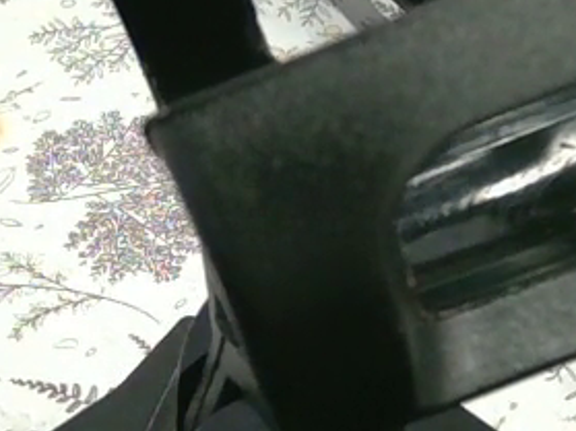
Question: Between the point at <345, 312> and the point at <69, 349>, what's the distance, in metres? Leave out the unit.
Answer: 0.269

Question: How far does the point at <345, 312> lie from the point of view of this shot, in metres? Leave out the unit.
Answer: 0.061

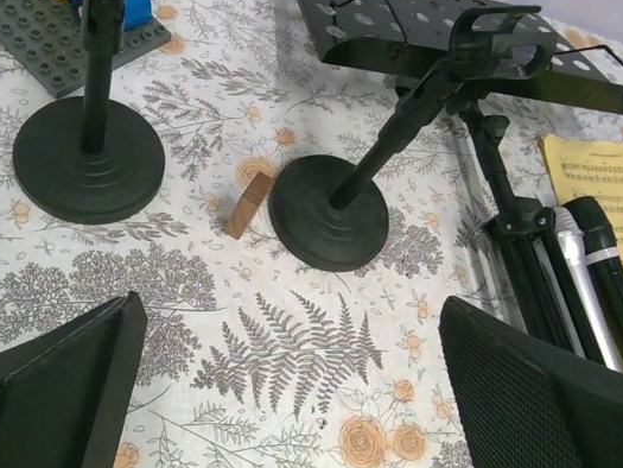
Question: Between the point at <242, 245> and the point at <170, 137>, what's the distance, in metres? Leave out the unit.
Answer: 0.116

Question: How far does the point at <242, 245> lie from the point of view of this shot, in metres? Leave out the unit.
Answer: 0.422

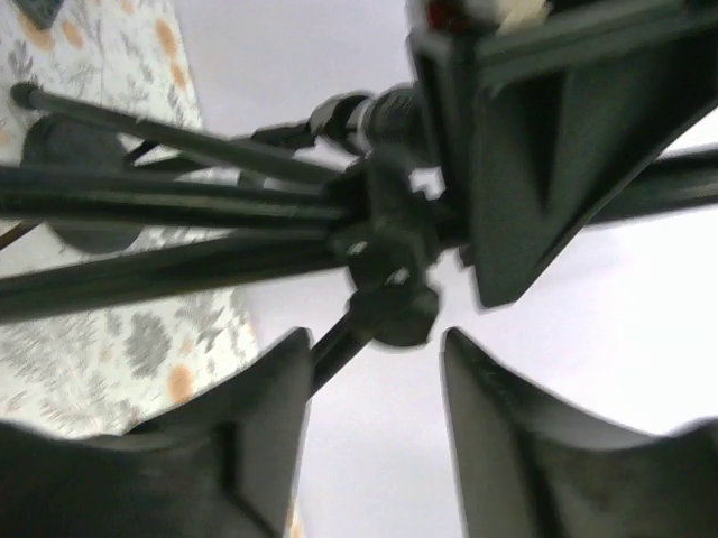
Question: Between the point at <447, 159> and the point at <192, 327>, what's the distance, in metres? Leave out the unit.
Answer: 0.431

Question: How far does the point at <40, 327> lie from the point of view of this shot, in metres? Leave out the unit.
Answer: 0.332

